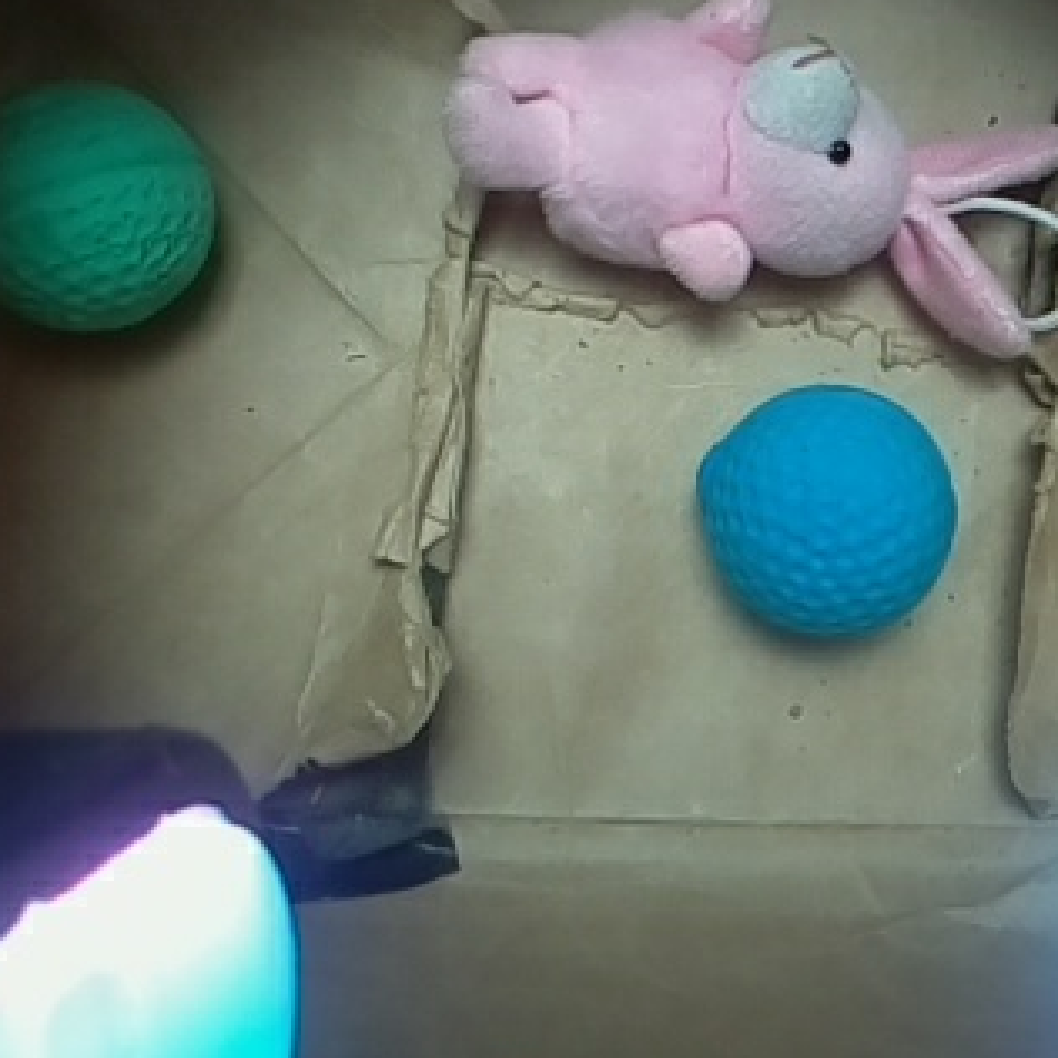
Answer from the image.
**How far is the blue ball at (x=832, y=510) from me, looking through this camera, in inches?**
Approx. 7 in

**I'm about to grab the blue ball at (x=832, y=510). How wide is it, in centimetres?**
Approx. 4 cm

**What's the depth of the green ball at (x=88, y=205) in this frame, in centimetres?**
Approx. 17 cm

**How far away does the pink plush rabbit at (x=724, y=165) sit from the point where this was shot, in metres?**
Approx. 0.18 m

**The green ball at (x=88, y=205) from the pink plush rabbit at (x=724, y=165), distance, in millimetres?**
Approx. 101 mm

